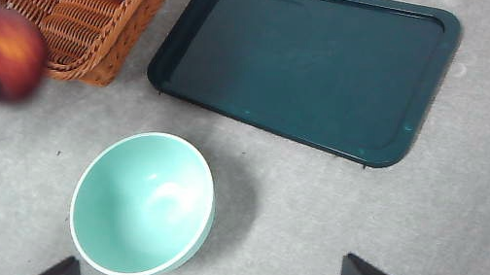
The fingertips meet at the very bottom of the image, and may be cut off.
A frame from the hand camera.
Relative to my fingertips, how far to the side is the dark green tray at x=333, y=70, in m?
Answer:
Right: 0.112 m.
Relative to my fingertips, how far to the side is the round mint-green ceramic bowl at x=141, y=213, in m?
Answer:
Left: 0.062 m.
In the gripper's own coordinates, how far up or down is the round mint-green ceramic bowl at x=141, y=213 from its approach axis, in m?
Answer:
Down: 0.111 m.
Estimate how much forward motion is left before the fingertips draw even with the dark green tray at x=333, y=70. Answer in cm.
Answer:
30.1 cm.
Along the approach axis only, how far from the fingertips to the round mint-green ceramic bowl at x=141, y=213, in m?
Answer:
0.245 m.
